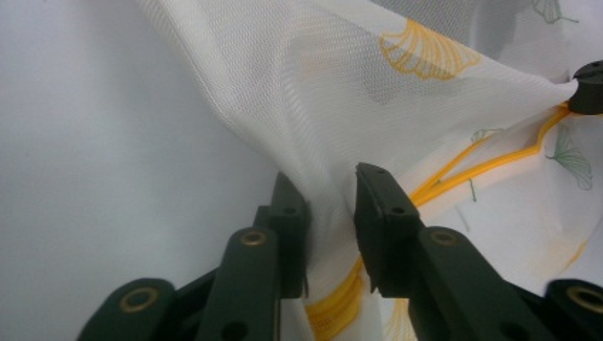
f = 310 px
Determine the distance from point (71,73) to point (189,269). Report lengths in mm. 87 mm
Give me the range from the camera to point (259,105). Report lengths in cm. 9.5 cm
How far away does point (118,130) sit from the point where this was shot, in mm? 118 mm
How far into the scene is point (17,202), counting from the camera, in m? 0.103 m
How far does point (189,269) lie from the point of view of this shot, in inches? 4.6 in
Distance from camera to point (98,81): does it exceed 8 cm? yes
